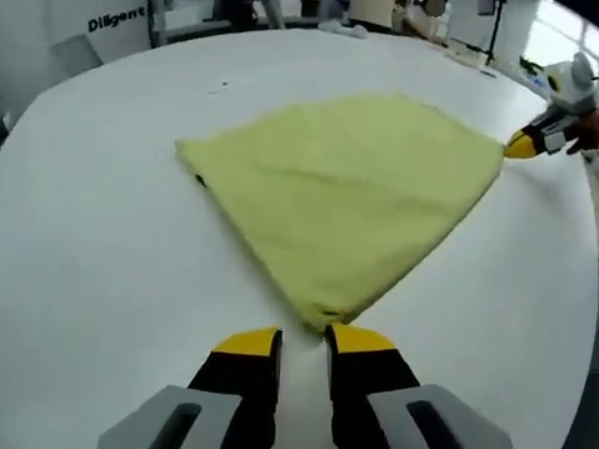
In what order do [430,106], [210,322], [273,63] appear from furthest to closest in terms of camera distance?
[273,63], [430,106], [210,322]

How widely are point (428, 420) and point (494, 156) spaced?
0.359 metres

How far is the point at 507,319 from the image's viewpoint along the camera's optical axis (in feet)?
0.461

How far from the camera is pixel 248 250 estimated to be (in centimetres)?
17.3

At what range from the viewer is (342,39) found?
0.803m

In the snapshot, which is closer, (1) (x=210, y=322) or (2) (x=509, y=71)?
(1) (x=210, y=322)

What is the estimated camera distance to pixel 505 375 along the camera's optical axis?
112 mm

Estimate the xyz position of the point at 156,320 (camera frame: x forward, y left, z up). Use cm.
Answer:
(13.3, 8.4, -5.7)

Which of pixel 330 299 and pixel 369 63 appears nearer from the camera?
pixel 330 299

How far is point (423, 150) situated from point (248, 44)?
63.1 centimetres

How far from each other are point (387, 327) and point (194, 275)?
121 mm

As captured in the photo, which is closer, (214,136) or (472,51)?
(214,136)

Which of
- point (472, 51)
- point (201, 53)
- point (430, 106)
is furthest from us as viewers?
point (472, 51)

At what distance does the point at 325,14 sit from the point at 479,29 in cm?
318.8

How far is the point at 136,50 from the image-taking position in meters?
1.642

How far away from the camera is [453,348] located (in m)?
0.130

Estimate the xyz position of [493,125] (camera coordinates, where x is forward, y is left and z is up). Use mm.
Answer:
(388, -377, 186)

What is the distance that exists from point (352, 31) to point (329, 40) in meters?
0.237

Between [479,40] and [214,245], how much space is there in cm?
514.7

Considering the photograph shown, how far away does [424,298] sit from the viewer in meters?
0.155

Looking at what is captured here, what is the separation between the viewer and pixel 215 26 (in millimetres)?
1514

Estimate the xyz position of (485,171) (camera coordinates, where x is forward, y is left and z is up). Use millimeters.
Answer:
(256, -222, 60)

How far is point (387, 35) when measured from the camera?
3.820ft
